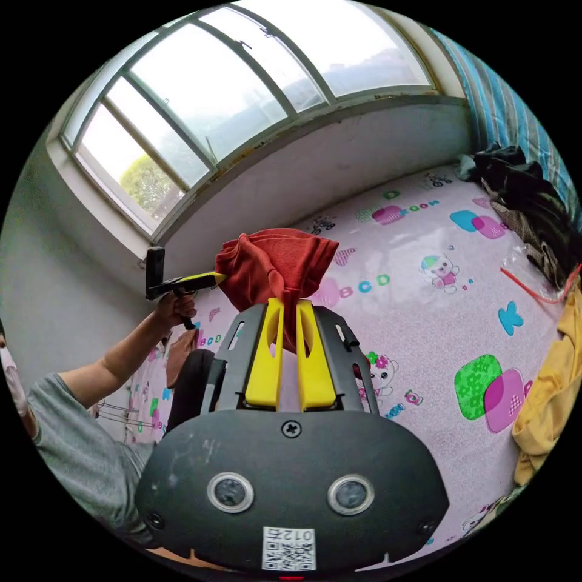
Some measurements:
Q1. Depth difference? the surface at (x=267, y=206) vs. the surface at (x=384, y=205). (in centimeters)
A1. around 20.3 centimetres

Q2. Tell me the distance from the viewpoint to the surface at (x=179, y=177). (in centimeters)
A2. around 75.3 centimetres

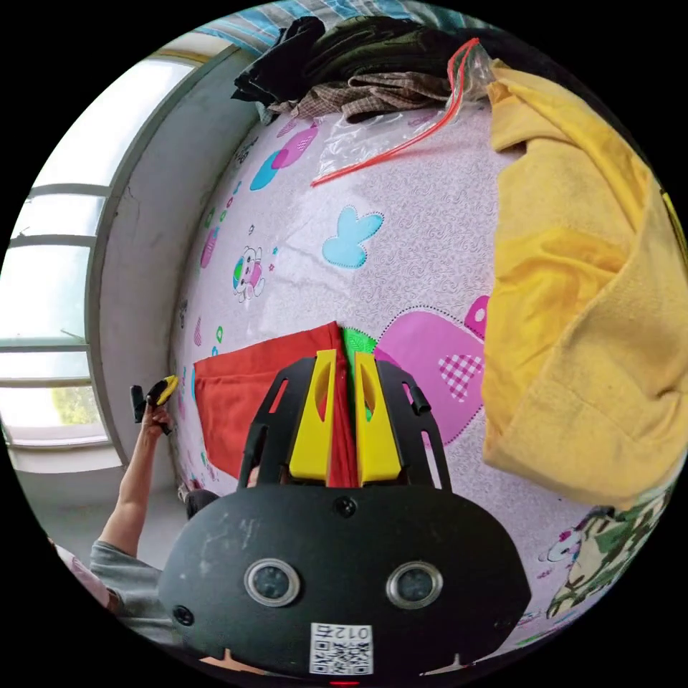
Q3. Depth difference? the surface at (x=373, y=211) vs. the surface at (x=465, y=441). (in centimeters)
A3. around 4.8 centimetres

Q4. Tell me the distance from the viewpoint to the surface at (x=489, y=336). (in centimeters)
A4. around 12.8 centimetres

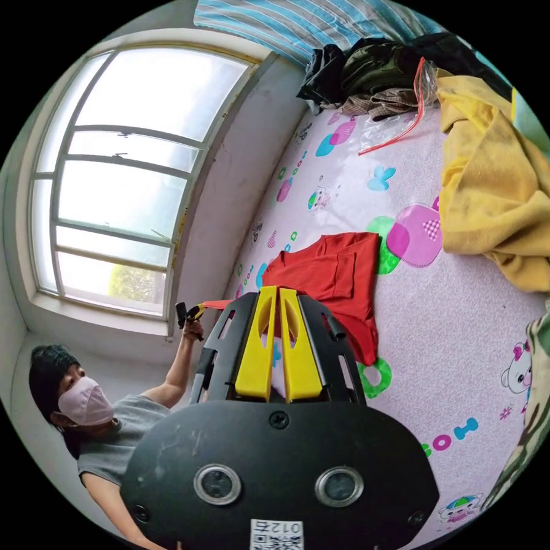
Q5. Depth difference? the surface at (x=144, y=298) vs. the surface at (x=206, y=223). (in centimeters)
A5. around 31.1 centimetres

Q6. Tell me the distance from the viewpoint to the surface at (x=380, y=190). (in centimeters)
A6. around 34.6 centimetres

